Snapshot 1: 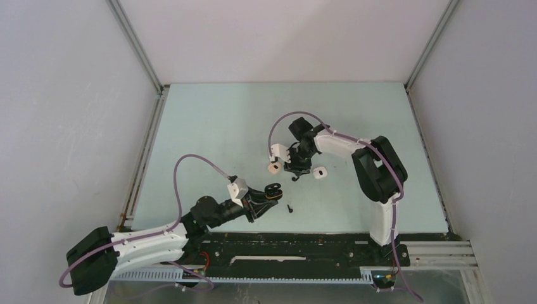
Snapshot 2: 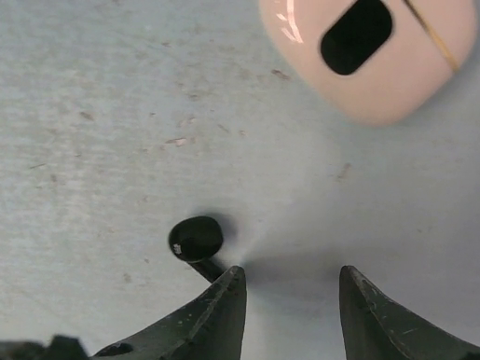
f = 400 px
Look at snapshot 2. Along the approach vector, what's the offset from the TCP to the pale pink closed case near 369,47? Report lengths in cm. 1.4 cm.
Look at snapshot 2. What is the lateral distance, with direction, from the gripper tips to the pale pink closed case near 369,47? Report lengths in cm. Right 2.0 cm.
